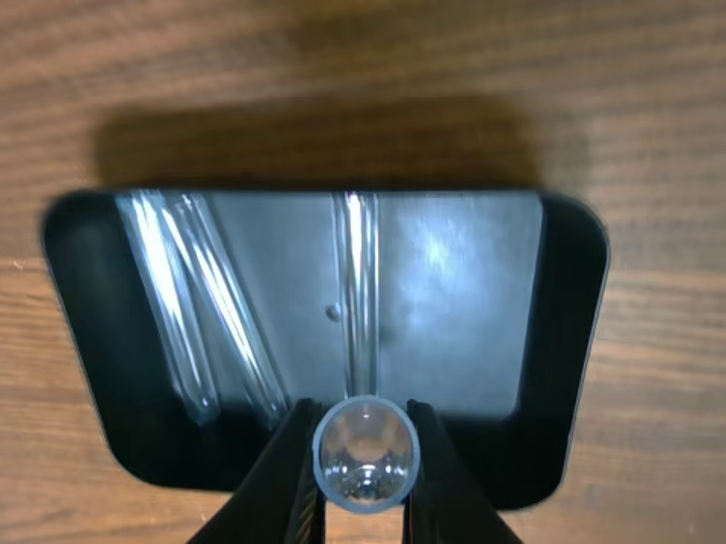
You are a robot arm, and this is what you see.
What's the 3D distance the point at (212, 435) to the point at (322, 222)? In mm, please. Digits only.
115
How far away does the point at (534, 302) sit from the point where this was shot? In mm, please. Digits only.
199
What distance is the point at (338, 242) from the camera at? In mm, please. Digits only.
200
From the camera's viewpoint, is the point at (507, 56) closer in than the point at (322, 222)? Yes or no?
Yes.
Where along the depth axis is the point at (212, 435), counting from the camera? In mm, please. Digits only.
229
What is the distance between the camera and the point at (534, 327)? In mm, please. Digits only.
203
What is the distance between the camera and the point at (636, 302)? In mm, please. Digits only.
200
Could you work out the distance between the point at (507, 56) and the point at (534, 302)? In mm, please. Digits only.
93
